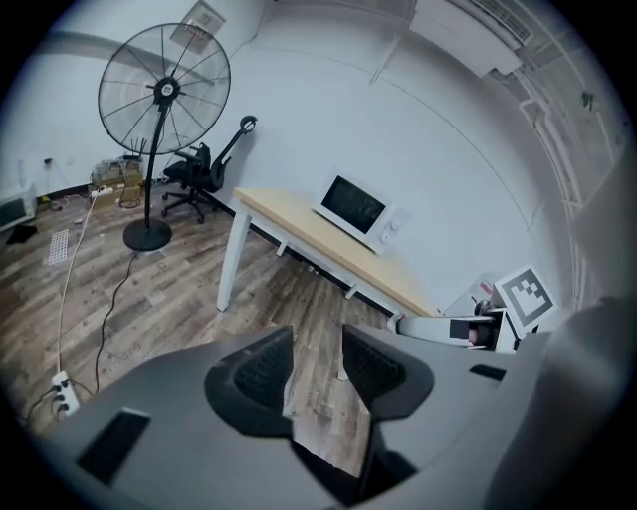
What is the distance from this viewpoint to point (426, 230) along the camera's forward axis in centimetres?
154.1

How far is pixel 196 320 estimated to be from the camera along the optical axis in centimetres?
77.5

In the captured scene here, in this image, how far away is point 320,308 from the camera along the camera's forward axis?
1.52m

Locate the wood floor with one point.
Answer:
[168, 298]

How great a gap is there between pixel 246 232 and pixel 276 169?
1337 millimetres

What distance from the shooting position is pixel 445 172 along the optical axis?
4.169ft

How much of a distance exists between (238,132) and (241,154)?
0.47 m

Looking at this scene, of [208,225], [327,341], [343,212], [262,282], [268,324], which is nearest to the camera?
[343,212]

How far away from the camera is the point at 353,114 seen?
49.80 inches

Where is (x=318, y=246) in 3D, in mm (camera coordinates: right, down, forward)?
(-2, -22, 546)

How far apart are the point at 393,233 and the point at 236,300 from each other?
1.19 m

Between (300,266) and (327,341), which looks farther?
(300,266)

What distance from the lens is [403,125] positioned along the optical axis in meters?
1.20

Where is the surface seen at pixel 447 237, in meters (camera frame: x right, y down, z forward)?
(1.538, -0.182, 1.505)

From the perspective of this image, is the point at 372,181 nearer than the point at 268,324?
No

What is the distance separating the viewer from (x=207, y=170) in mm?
1383

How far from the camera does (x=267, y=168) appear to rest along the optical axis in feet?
5.46

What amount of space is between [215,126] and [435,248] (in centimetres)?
333.5
